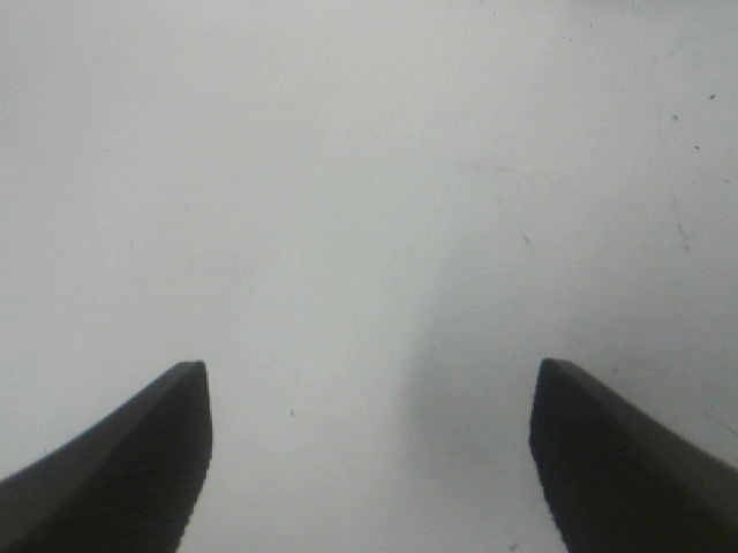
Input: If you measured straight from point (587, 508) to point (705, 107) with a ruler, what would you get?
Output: It comes to 19.7 cm.
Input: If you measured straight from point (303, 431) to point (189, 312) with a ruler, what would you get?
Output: It comes to 7.3 cm.
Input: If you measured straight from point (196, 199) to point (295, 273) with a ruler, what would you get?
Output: It comes to 6.0 cm.
